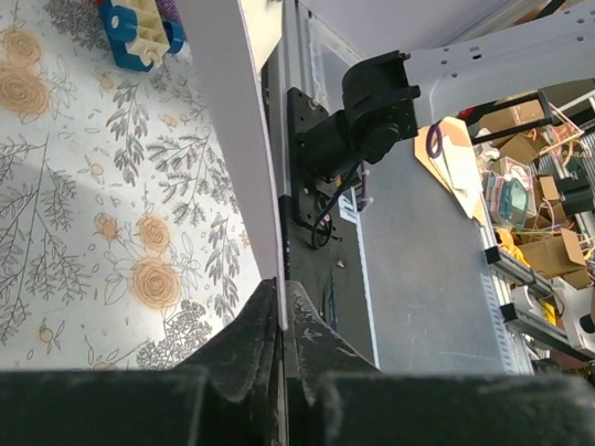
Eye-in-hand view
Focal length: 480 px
Q: Could you estimate how far the point at (x=124, y=34) is from the camera in millimetres?
A: 389
Q: Could you estimate how far the point at (x=55, y=357) is from the camera in millimetres?
A: 284
Q: Could you estimate how far the point at (x=78, y=216) is from the camera in millimetres?
A: 333
Q: Could you estimate how far the point at (x=404, y=32) is from the camera in millimetres?
A: 816
Q: Could you estimate how far the point at (x=305, y=253) is from the camera in millimetres?
A: 497
Q: Could you estimate how far the point at (x=21, y=220) is from the camera in millimetres?
A: 302
Q: If I'm looking through this camera, how far away is the point at (x=261, y=353) in millimetres?
A: 87
Q: Can you estimate how far the point at (x=305, y=253) is from the point at (x=404, y=32) in millimetres?
A: 509
